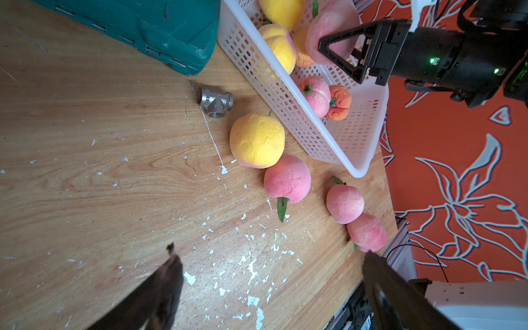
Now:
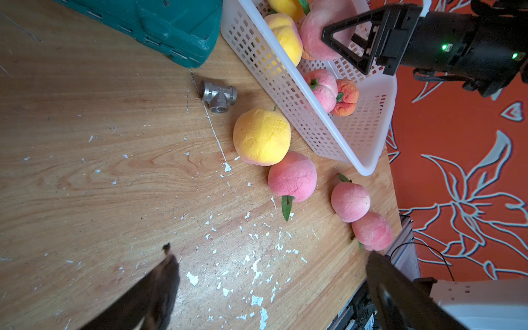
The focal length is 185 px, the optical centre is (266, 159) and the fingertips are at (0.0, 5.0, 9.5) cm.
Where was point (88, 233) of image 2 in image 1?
[89, 233]
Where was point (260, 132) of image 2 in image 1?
[255, 135]
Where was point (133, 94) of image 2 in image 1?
[134, 100]
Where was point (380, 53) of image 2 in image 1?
[373, 64]
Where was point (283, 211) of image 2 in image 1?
[278, 212]
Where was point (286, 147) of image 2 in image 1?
[281, 151]
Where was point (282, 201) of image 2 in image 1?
[277, 203]
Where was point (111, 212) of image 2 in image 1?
[112, 213]
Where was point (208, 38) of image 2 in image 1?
[205, 48]
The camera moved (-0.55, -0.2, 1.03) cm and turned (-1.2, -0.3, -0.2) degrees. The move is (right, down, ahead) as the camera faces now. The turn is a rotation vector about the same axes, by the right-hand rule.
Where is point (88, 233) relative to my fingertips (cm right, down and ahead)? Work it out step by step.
Match in image 1: (89, 233)
Lens distortion: small
Without the rotation = (89, 233) rotated by (1.2, 0.3, 0.2) degrees = (92, 228)
Disparity in y = 228 - 233 = -5 px, too small to triangulate
Depth by eye ≈ 18.2 cm
Right of the camera ≈ -17.6 cm
Down from the camera ≈ 6.8 cm
From the fingertips = (right, down, depth) - fingertips = (-17.6, 6.8, 18.2) - (0.0, 5.0, 9.5) = (-17.6, 1.8, 8.7) cm
If I closed now, would that point be between the fingertips? no
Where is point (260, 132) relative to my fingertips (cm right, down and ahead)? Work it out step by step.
Match in image 1: (255, 135)
Lens distortion: small
Without the rotation = (255, 135) rotated by (1.2, 0.3, 0.2) degrees = (256, 131)
Disparity in x = 256 - 260 = -4 px, too small to triangulate
Depth by eye ≈ 22.6 cm
Right of the camera = (x - centre x) * depth / focal length = (260 - 266) * 22.6 / 185 = -0.7 cm
Down from the camera = (y - centre y) * depth / focal length = (132 - 159) * 22.6 / 185 = -3.3 cm
From the fingertips = (right, down, depth) - fingertips = (-0.7, -3.3, 22.6) - (0.0, 5.0, 9.5) = (-0.7, -8.3, 13.1) cm
If I closed now, would that point be between the fingertips? no
